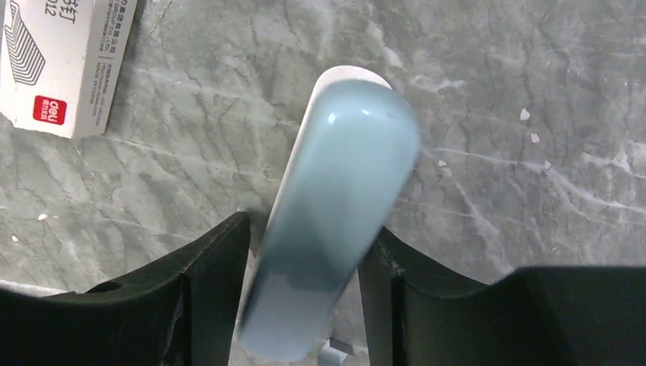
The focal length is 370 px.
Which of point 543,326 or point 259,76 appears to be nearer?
point 543,326

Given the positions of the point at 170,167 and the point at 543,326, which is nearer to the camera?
the point at 543,326

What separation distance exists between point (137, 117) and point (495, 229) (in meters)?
0.152

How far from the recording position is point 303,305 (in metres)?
0.120

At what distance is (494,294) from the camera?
0.040m

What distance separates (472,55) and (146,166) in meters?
0.130

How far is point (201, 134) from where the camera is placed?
139 mm

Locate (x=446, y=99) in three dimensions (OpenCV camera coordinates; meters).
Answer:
(0.046, -0.031, 0.137)

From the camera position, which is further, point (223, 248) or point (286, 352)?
point (286, 352)

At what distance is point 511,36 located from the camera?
130 millimetres

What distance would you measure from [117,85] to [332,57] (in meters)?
0.080

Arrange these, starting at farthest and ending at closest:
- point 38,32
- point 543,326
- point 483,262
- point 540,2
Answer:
point 483,262
point 540,2
point 38,32
point 543,326

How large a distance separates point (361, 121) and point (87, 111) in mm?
96

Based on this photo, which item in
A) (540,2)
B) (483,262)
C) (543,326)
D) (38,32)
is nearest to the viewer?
(543,326)

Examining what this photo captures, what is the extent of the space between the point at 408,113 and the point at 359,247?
4.1cm

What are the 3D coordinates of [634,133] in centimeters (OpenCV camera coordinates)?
(12.2, -1.9, 14.4)

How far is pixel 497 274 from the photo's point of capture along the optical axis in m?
0.166

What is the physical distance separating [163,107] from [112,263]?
0.075 metres

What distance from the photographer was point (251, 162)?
14.4cm

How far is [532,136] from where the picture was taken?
0.470 ft

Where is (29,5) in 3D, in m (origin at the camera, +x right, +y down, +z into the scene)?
(-0.084, -0.050, 0.101)

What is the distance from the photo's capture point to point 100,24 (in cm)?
11.2

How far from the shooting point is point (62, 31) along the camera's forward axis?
10.6 centimetres
